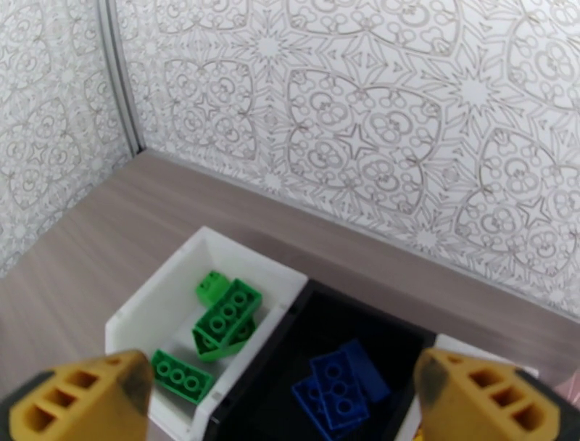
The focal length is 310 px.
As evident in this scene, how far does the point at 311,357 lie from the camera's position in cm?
27.7

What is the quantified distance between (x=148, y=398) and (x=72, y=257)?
0.397m

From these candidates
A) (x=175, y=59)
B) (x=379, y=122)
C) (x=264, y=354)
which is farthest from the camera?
(x=175, y=59)

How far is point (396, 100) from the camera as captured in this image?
0.292 metres

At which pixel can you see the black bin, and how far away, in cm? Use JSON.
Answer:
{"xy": [377, 318], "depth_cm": 22.6}

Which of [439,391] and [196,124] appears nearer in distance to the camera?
[439,391]

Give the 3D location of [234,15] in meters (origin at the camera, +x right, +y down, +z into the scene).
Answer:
(-0.067, -0.265, 0.313)

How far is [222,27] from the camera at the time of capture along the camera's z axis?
1.092 ft

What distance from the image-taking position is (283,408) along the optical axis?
239mm

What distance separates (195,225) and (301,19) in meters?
0.302

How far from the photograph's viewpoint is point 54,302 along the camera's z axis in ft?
1.017

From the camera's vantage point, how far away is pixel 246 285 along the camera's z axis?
0.284 m

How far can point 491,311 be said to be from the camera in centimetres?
29.7

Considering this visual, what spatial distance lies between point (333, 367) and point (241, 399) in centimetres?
8.3

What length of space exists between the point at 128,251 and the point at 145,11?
397 millimetres

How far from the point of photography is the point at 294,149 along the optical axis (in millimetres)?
410

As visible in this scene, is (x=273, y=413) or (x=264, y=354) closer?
(x=264, y=354)

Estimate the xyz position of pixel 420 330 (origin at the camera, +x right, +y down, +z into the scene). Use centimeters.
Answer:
(10.6, 8.5, 21.3)
